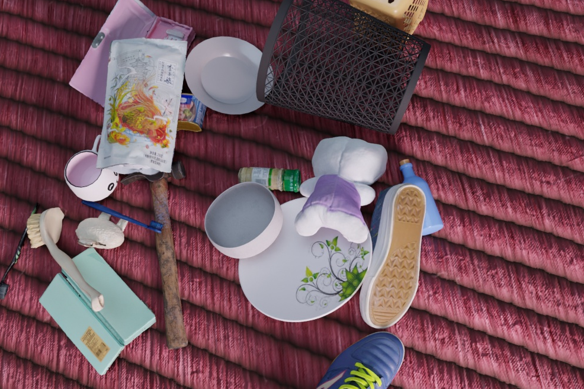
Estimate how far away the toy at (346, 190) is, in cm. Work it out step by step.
Edge pixels: (337, 136), (312, 235)
True span ~ 17.0 cm
Apparent span = sqrt((337 - 312)**2 + (235 - 136)**2) = 102 px
Focal length ~ 540 px
Depth = focal length * true span / apparent span = 540 * 17.0 / 102 = 90.0 cm
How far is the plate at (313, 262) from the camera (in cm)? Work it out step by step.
Edge pixels: (244, 293), (368, 232)
True span ~ 23.0 cm
Apparent span = sqrt((368 - 244)**2 + (293 - 232)**2) = 138 px
Depth = focal length * true span / apparent span = 540 * 23.0 / 138 = 90.0 cm
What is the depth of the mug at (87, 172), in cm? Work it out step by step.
Edge pixels: (99, 134), (89, 201)
True span ~ 12.5 cm
Apparent span = sqrt((99 - 89)**2 + (201 - 134)**2) = 68 px
Depth = focal length * true span / apparent span = 540 * 12.5 / 68 = 99.3 cm
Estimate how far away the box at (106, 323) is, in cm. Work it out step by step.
Edge pixels: (56, 274), (124, 348)
True span ~ 17.2 cm
Apparent span = sqrt((124 - 56)**2 + (348 - 274)**2) = 100 px
Depth = focal length * true span / apparent span = 540 * 17.2 / 100 = 92.9 cm
